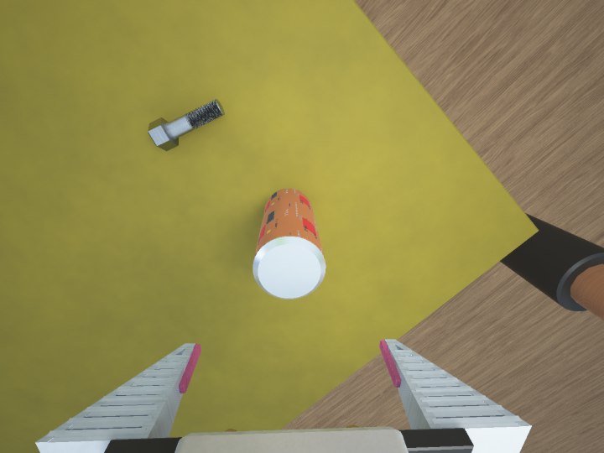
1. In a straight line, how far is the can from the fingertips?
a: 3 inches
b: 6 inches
a
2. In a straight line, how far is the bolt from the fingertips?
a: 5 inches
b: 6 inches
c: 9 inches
c
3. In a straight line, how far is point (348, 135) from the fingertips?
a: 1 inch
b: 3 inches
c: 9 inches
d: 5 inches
c
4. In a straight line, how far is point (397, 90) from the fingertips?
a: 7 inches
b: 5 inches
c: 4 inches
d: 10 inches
d
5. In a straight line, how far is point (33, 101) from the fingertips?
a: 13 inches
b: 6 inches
a
